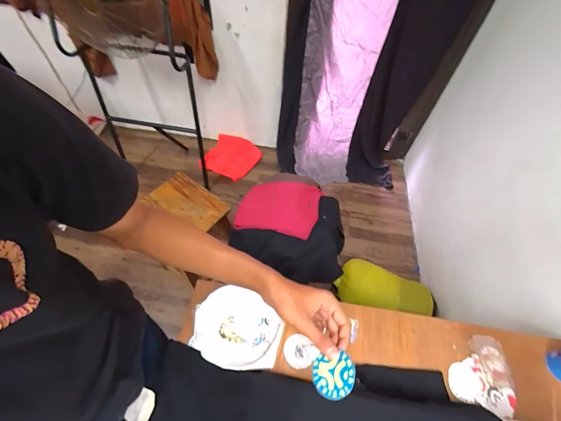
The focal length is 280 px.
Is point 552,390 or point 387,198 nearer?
point 552,390

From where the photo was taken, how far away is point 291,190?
105.8cm

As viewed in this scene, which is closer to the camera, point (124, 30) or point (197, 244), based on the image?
point (197, 244)

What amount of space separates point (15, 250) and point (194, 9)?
1.49 metres

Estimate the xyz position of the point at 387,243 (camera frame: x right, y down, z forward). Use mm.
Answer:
(662, 202, 1744)

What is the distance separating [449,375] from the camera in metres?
0.62

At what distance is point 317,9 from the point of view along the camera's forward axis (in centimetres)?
128.3

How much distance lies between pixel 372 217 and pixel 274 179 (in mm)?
866

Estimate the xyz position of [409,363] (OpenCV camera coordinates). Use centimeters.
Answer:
(28.4, 33.6, 61.8)

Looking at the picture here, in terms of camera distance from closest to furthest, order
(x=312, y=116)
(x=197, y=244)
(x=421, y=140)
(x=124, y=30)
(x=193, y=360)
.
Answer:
(x=197, y=244) → (x=193, y=360) → (x=124, y=30) → (x=312, y=116) → (x=421, y=140)

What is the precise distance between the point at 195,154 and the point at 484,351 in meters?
1.91

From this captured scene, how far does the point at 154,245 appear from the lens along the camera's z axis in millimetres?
443

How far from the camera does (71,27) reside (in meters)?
1.25

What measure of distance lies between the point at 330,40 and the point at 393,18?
339mm

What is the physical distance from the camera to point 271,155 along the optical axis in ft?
6.70

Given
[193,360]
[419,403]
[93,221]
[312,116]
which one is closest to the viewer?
[93,221]

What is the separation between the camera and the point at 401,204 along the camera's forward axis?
1.86 meters

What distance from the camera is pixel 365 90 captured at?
1629 mm

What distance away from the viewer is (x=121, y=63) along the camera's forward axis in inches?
66.00

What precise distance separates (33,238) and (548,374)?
974 millimetres

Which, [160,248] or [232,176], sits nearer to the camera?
[160,248]

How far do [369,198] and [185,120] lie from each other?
131.6 cm

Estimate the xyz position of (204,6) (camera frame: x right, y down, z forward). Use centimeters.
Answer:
(-36.1, -97.0, 134.2)
